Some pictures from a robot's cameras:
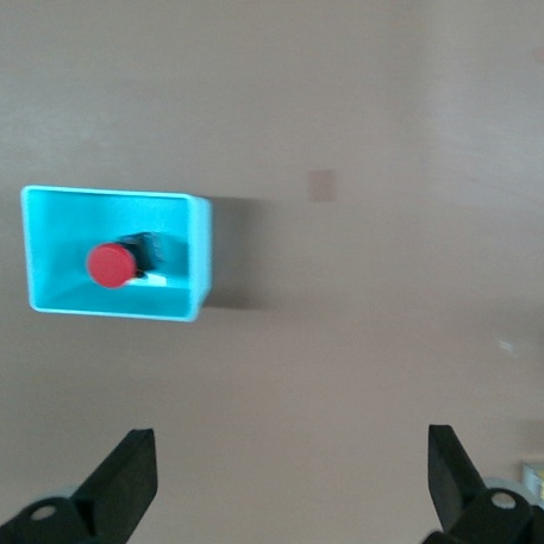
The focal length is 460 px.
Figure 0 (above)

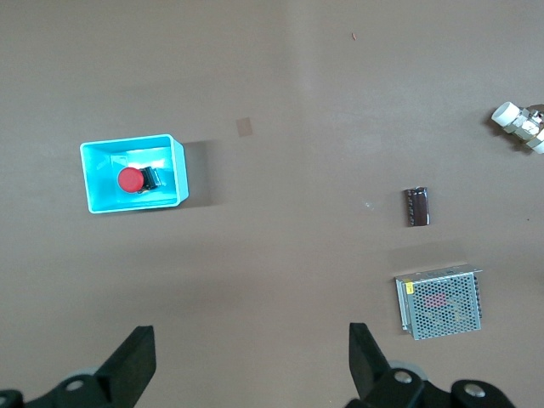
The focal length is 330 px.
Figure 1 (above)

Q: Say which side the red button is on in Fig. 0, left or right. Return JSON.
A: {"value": "left"}
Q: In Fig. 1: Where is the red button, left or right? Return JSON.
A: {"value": "left"}
